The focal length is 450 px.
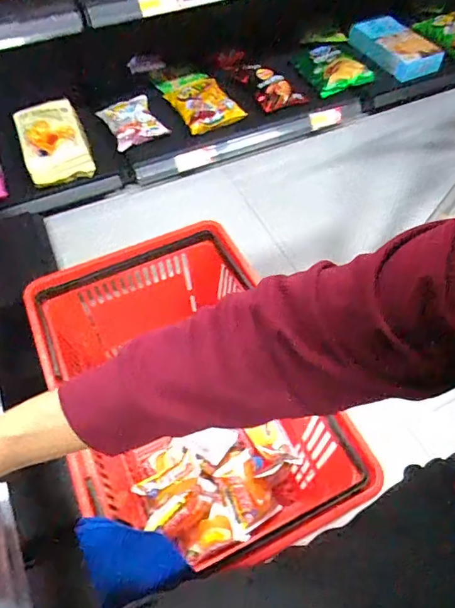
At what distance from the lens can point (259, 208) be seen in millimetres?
1173

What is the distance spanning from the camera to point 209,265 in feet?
2.65

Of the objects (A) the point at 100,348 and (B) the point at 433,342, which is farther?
(A) the point at 100,348

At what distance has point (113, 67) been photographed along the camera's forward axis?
3.568ft

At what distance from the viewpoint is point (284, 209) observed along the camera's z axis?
3.872ft

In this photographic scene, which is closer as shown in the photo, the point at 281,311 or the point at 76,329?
the point at 281,311

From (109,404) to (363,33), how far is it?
1.27 m

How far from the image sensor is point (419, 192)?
3.831 ft

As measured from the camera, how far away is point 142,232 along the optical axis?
1251 millimetres

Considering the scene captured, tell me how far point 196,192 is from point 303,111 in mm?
342

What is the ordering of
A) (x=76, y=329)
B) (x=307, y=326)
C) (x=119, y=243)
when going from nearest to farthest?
(x=307, y=326) < (x=76, y=329) < (x=119, y=243)

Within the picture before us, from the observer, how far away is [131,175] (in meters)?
1.10

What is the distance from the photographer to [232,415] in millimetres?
327

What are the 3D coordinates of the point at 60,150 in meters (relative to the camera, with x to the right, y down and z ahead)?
(-0.377, -0.344, 1.014)

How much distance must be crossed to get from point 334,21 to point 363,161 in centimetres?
35.1

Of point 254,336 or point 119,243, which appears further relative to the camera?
point 119,243

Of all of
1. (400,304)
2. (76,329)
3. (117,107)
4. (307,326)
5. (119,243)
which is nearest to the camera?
(400,304)

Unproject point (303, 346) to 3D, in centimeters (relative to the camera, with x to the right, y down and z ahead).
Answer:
(5.3, 3.0, 31.6)

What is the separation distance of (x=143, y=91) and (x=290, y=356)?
1048 mm

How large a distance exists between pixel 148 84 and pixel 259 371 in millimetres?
1050

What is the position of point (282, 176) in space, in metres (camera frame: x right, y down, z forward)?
(0.142, -0.329, 1.167)

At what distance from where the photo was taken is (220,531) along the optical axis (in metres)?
0.67

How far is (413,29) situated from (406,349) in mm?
1267
